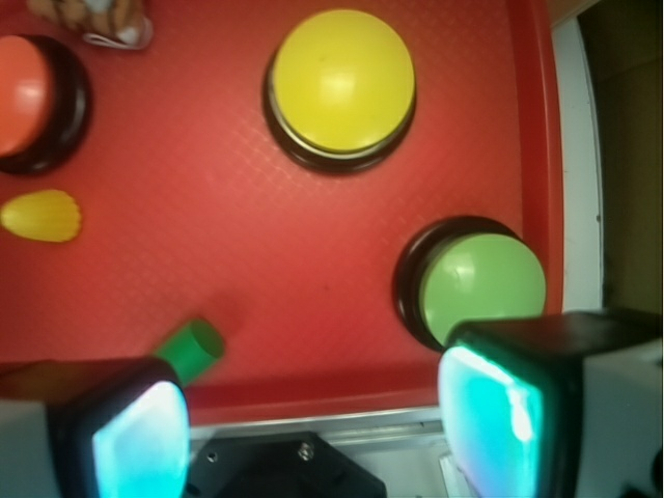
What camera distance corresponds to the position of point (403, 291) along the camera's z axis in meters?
0.204

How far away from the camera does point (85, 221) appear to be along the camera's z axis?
8.12 inches

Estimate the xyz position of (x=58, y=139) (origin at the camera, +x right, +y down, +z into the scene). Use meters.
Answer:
(-0.148, -0.066, 0.186)

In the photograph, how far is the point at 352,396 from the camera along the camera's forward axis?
0.215 metres

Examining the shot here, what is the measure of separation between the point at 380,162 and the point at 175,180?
125mm

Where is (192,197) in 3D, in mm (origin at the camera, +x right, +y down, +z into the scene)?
(-75, -34, 207)

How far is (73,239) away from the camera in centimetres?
20.7

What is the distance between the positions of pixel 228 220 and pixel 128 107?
9.2 cm

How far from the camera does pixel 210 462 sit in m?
0.213

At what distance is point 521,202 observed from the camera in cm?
21.2

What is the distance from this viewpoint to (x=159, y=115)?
20.2cm

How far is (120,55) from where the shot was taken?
0.646 ft

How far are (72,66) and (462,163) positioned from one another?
0.240 m

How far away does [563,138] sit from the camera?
0.709 feet

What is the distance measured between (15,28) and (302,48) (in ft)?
0.650

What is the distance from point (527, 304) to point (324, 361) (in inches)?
4.89

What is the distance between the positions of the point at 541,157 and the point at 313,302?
0.163 meters

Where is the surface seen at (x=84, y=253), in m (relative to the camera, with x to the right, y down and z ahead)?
(-0.145, 0.000, 0.208)
